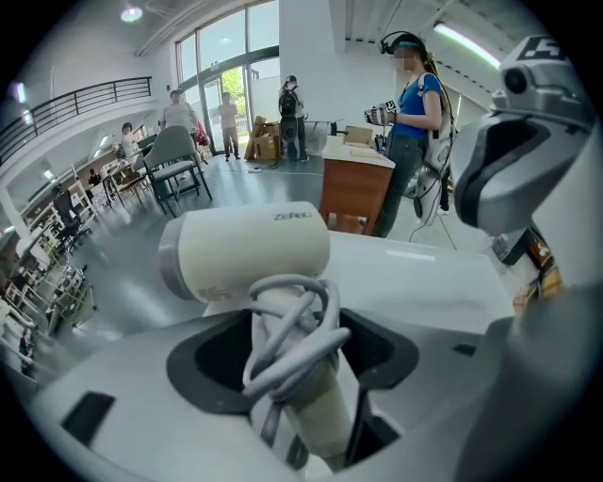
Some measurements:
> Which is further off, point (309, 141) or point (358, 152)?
point (309, 141)
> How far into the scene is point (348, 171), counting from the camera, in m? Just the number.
0.705
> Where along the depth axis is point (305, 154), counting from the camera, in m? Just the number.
2.459
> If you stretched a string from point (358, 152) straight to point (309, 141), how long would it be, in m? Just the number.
2.495
